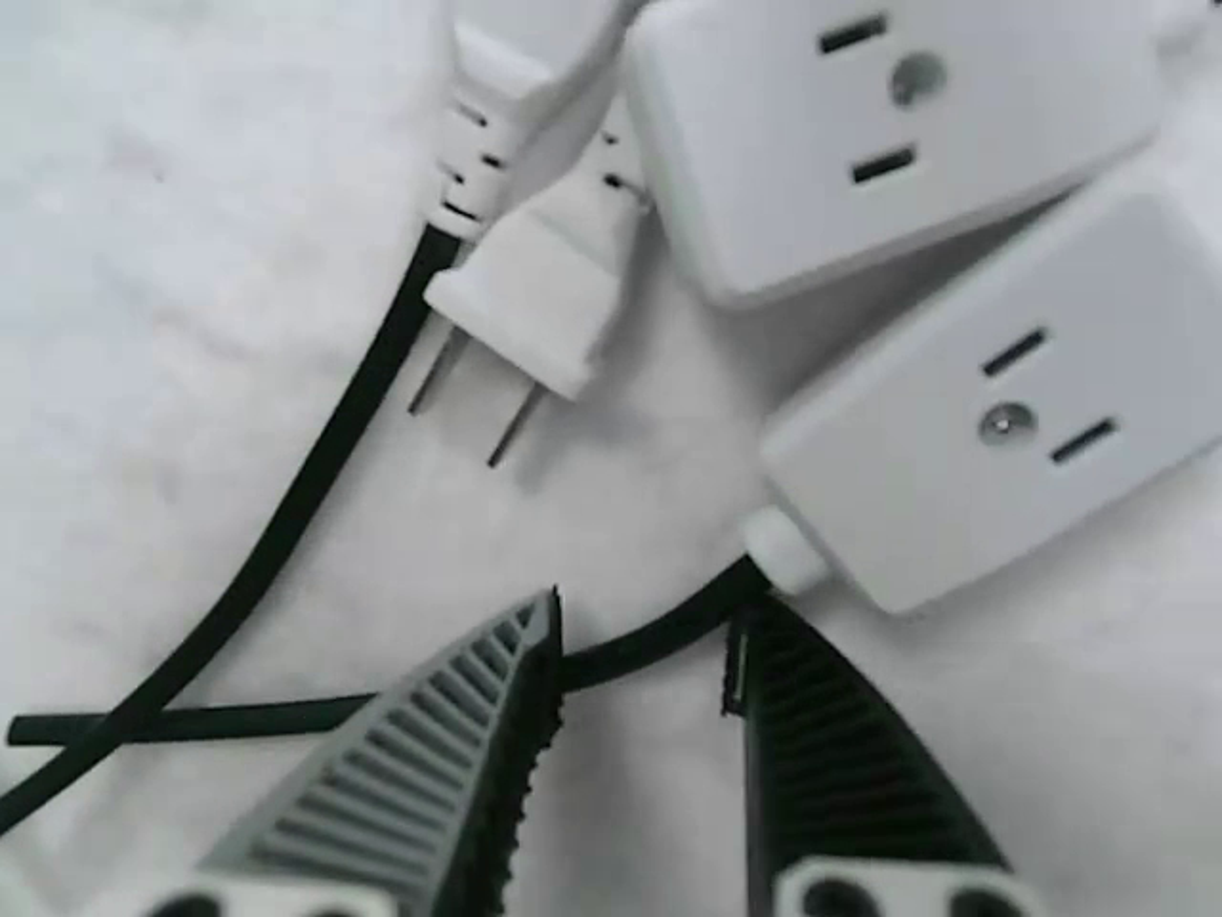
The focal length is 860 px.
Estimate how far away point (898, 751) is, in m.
0.093
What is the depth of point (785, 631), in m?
0.116
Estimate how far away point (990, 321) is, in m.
0.090
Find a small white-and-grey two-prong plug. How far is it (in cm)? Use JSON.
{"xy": [537, 295], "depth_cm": 10.5}
